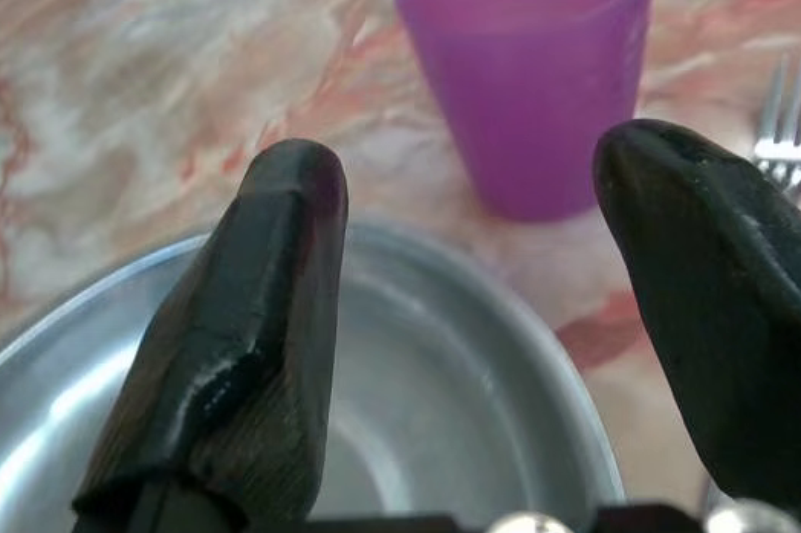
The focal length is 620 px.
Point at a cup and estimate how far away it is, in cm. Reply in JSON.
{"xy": [531, 55], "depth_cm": 14.7}
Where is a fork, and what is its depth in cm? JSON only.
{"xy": [800, 124], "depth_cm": 20.8}
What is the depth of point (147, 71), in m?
0.382
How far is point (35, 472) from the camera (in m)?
0.173
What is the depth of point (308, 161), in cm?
8.7
